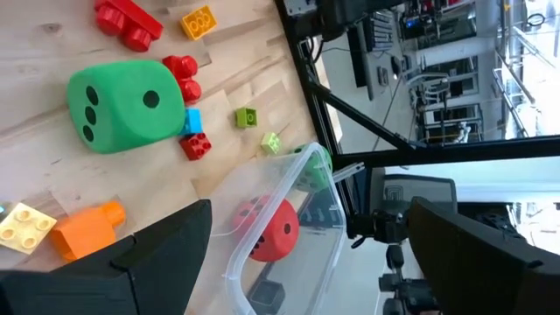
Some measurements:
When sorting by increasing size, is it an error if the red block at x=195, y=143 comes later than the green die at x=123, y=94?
yes
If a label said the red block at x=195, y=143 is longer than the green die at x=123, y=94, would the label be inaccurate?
yes
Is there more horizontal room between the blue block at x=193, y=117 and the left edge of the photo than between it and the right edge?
no
